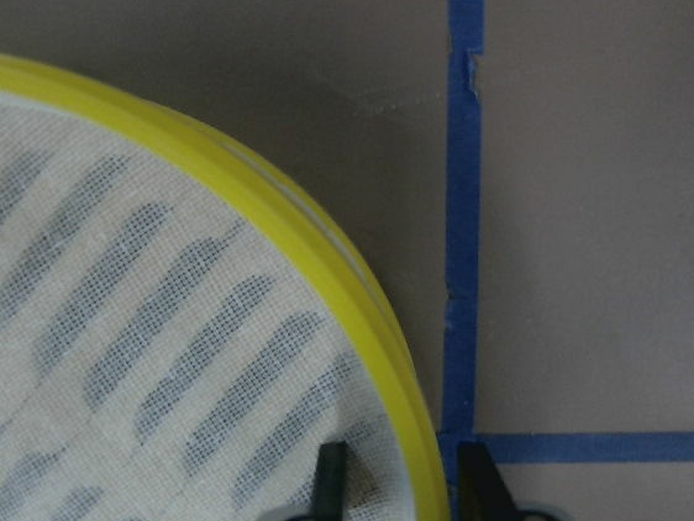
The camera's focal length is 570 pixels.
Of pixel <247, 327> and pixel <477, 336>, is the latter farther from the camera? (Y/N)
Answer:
Y
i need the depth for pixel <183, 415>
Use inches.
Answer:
6.0 inches
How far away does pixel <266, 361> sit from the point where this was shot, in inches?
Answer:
5.8 inches
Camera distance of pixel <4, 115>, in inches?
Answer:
5.5 inches
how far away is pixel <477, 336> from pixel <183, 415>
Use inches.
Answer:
3.4 inches
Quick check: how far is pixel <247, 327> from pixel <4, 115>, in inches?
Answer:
3.1 inches
